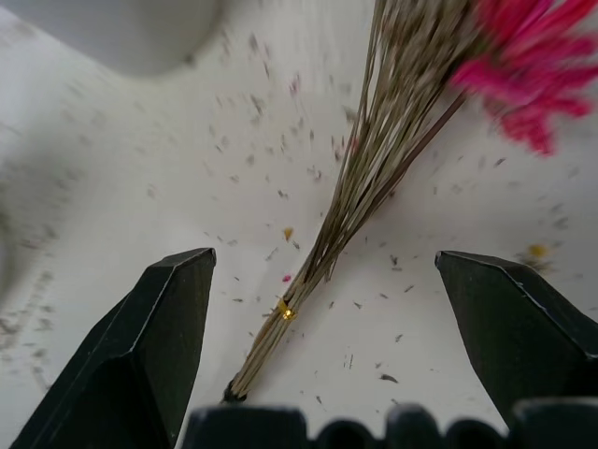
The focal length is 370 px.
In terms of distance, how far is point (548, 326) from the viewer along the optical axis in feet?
0.211

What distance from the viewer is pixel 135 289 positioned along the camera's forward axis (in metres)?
0.071

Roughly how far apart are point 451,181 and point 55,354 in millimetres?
207

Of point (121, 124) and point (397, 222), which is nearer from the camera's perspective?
point (397, 222)

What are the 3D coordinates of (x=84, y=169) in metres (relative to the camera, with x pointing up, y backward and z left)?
(0.027, -0.188, 0.108)

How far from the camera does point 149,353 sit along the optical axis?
0.062m

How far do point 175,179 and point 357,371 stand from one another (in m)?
0.119

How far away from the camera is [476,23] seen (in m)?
0.110

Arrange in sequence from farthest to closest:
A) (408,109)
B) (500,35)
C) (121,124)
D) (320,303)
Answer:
1. (121,124)
2. (320,303)
3. (408,109)
4. (500,35)

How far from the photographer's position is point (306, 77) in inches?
6.49

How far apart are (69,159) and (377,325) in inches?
6.80

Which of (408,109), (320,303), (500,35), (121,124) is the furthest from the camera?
(121,124)

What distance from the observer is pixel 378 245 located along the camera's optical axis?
15.2 cm

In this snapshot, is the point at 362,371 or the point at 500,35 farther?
the point at 362,371

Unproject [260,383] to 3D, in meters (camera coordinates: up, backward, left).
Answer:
(-0.069, -0.160, 0.015)

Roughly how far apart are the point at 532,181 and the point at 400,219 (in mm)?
51

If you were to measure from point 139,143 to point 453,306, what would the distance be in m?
0.157

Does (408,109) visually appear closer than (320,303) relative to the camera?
Yes

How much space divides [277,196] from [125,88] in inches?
3.84

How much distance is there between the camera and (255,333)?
0.161 m

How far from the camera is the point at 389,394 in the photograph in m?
0.149

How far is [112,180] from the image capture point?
0.184m

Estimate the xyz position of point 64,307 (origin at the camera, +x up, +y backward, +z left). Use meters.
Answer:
(-0.043, -0.188, 0.118)
